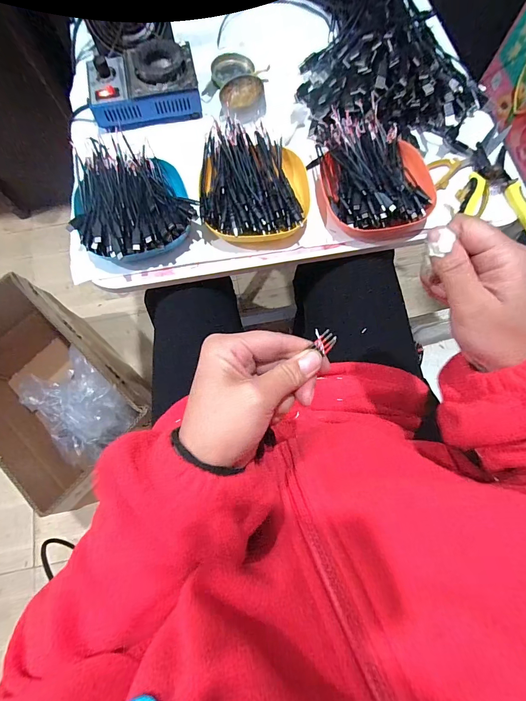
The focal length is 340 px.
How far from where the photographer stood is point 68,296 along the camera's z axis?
0.956 metres

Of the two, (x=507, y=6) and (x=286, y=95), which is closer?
(x=286, y=95)

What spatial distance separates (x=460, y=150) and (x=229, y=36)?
1.341 ft

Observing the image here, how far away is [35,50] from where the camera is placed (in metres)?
0.672

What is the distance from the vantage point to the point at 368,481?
25.0 centimetres

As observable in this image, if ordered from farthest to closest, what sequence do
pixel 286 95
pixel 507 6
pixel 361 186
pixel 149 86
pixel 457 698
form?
1. pixel 507 6
2. pixel 286 95
3. pixel 149 86
4. pixel 361 186
5. pixel 457 698

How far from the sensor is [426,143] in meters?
0.484

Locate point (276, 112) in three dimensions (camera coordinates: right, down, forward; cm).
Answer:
(2.0, -34.9, 49.6)

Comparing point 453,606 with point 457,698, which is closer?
point 457,698

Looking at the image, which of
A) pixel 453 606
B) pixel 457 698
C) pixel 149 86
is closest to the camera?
pixel 457 698

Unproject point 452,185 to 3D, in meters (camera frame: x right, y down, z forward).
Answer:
(0.259, -0.225, 0.461)

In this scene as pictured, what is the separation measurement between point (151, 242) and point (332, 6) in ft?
1.676

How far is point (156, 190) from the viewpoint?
16.78 inches

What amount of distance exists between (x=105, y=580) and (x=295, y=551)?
0.120 metres

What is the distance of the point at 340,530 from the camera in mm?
204

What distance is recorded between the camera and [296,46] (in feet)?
1.753

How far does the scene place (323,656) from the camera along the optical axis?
0.555 ft

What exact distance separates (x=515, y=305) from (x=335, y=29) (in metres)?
0.567

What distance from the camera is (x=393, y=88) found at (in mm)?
439

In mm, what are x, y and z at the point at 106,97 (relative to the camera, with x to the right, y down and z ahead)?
(-212, -343, 458)

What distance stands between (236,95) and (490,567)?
1.940ft

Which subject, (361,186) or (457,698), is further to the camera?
(361,186)

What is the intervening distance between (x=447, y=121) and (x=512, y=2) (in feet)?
1.829
